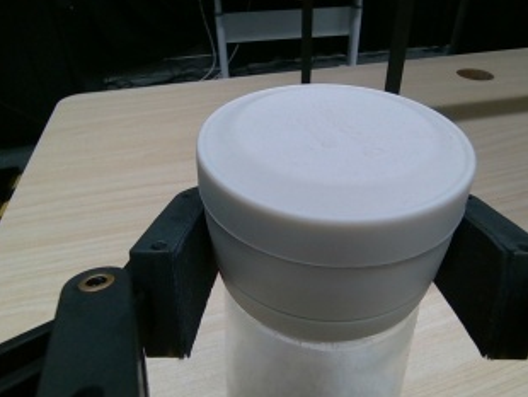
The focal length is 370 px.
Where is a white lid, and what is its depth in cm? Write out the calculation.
Pixel: (336, 166)
Edges: (200, 176), (472, 176)
Size in the image = 472 - 200 = 272 px
Physical size: about 5.2 cm
Distance from the camera = focal length * physical size / size in the image = 370 * 5.2 / 272 = 7.1 cm
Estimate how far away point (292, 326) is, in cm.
7.4
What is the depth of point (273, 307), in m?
0.07
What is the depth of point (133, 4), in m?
1.80
